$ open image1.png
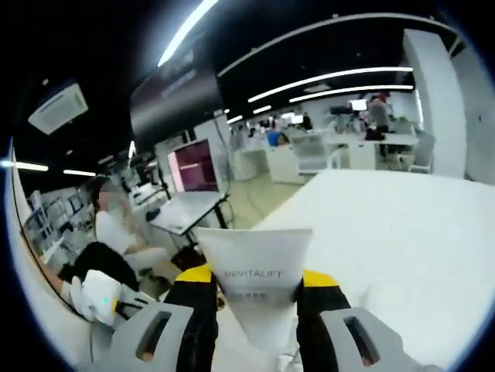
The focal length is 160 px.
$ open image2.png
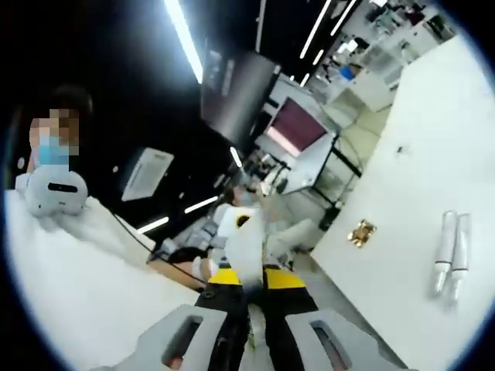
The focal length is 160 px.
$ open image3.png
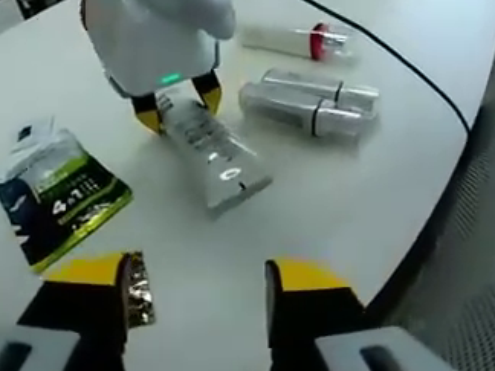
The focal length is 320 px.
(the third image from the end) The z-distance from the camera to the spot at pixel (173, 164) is 0.7 m.
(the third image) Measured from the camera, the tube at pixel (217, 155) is 0.3 m away.
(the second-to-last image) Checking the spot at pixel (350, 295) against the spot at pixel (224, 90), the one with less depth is the spot at pixel (350, 295).
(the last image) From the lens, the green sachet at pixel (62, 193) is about 0.3 m away.
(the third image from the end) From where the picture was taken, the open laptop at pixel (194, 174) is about 0.7 m away.
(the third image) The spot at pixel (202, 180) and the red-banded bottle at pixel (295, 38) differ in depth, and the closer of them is the spot at pixel (202, 180).
